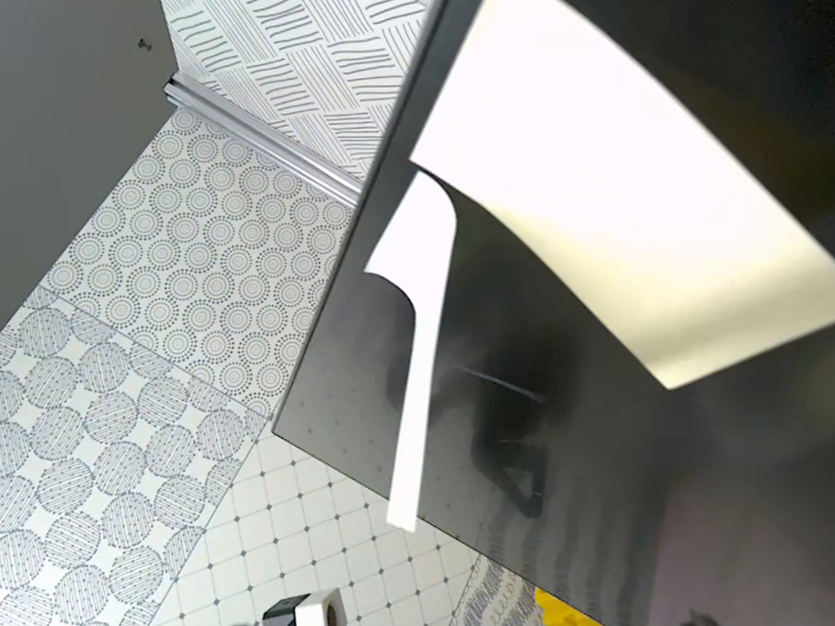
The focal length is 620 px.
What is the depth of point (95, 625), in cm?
75.3
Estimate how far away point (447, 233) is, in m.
0.14
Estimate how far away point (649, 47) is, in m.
0.09
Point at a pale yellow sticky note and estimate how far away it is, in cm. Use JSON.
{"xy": [558, 137], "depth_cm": 11.5}
